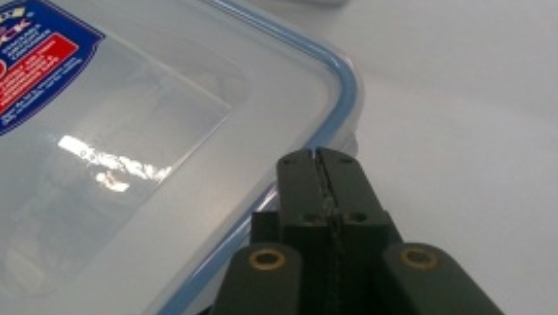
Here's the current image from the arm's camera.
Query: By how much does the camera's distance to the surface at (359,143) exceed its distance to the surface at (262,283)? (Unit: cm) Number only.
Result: 12.5
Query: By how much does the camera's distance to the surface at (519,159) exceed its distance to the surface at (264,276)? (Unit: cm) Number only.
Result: 11.2
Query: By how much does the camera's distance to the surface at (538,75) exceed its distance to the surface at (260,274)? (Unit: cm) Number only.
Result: 13.0
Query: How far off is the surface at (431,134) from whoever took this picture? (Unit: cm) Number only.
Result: 19.0
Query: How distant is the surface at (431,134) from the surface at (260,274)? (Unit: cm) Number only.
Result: 14.2
